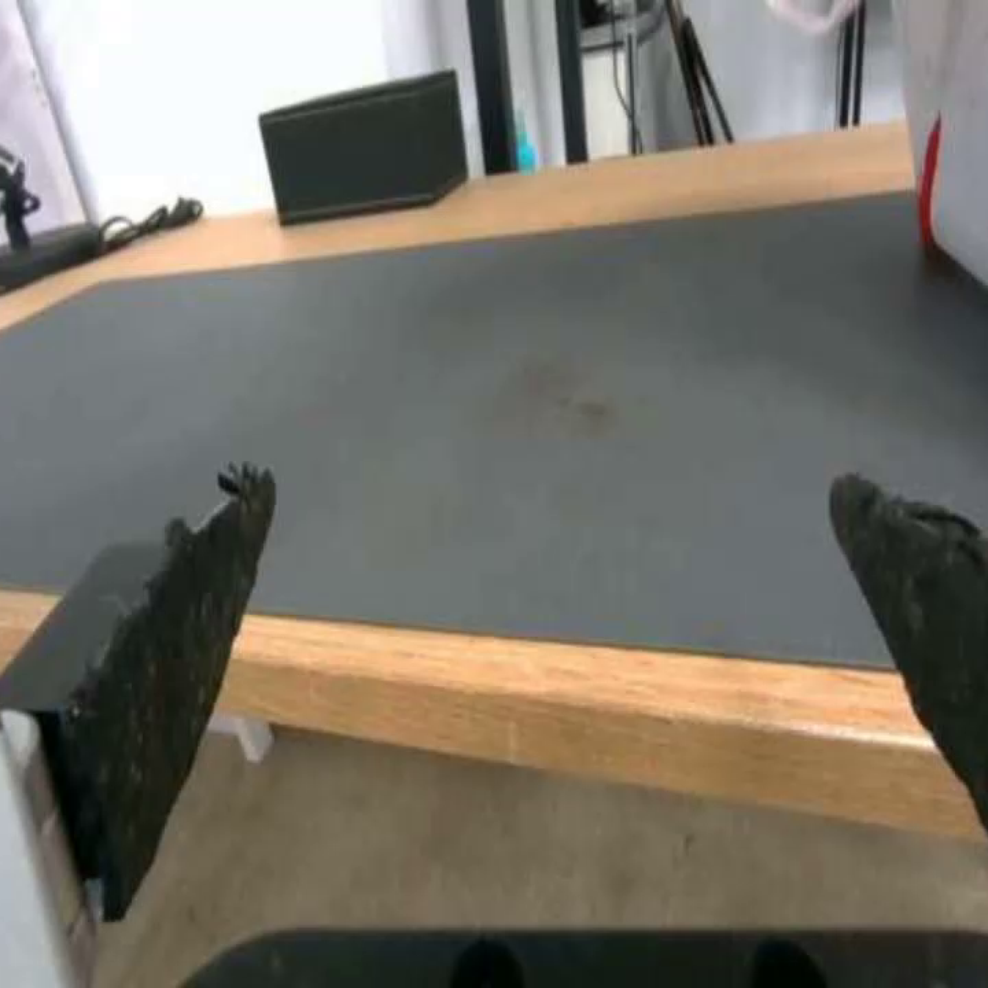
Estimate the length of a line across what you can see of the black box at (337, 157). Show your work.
True size ≈ 22.6 cm
Edge pixels: (271, 172), (462, 131)
Size in pixels = √((462 − 271)² + (172 − 131)²) = 195 px
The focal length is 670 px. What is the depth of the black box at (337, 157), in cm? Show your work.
Depth = focal length × true size / size in pixels = 670 × 22.6 / 195 = 77.7 cm
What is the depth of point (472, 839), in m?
1.088
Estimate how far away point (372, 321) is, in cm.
47.2
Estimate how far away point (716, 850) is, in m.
1.002
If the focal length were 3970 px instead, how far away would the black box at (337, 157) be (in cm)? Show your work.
Depth = focal length × true size / size in pixels = 3970 × 22.6 / 195 = 460.1 cm
